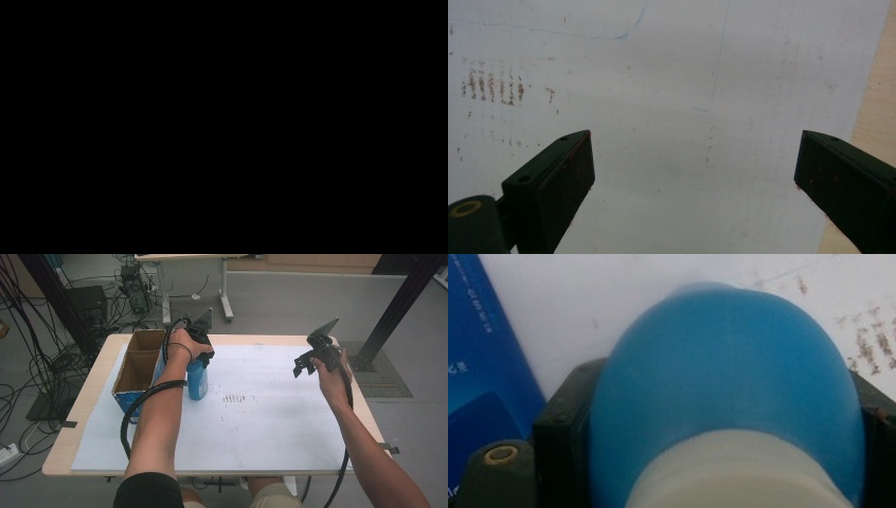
what is distance of the blue bottle @ (724, 403) to the camera
I need it in inches. Leave out the unit. 2.7
Which has the larger depth value, pixel (744, 349) or pixel (502, 355)? pixel (502, 355)
Can you measure the blue bottle @ (724, 403) to pixel (502, 355), in inches? Leave out the unit. 6.8
Okay, pixel (845, 326) versus pixel (460, 313): which one's closer to the camera? pixel (460, 313)
does pixel (519, 426) sit further than 10 inches away from the lens
(yes/no) No
